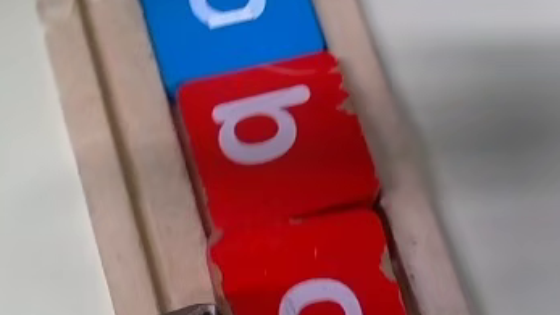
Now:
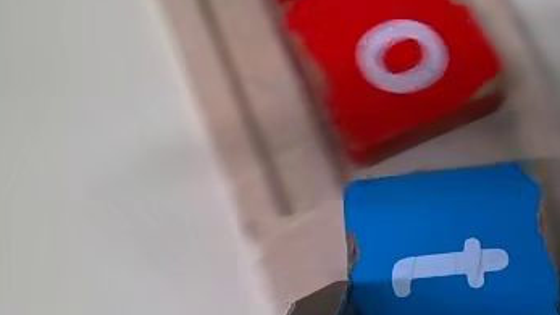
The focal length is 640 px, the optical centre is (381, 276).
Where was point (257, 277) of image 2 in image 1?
out of view
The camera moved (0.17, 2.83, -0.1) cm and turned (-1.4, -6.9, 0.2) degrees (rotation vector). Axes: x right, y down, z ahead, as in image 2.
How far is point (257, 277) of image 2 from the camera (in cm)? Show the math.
In image 1: out of view, so can't triangulate
Estimated depth ≈ 12.7 cm
